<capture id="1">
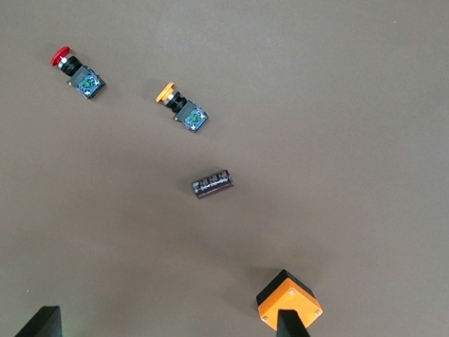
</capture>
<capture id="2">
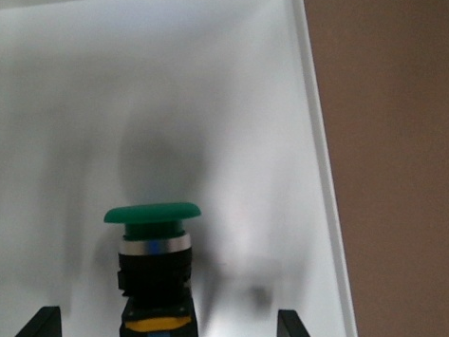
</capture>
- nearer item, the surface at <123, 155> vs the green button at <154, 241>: The green button at <154, 241>
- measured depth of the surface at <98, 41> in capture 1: 0.56 m
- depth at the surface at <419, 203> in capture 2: 0.19 m
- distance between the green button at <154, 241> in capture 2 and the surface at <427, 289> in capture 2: 0.14 m
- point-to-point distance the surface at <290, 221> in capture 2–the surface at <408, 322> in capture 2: 0.08 m
